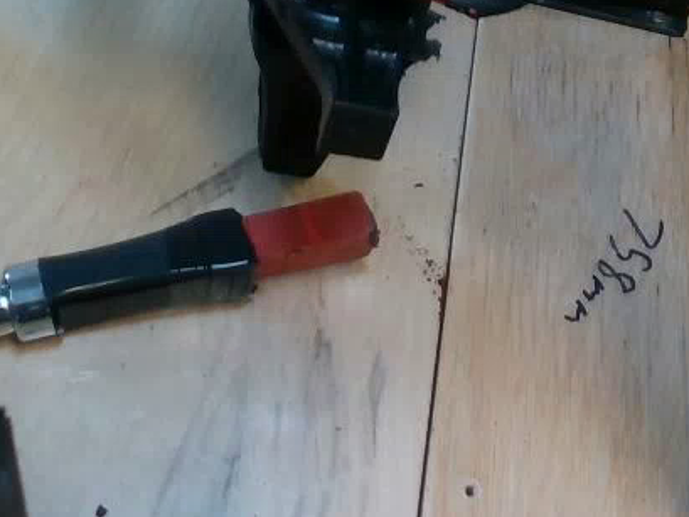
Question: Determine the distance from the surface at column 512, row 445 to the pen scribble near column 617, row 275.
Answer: Roughly 3.6 inches

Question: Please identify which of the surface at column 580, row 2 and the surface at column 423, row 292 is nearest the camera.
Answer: The surface at column 423, row 292

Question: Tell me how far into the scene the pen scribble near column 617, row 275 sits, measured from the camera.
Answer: Roughly 16.0 inches

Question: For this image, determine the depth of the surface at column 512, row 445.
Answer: Roughly 14.1 inches

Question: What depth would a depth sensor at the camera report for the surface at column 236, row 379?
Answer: Roughly 13.9 inches

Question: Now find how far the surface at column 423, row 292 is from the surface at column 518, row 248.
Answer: Roughly 1.8 inches

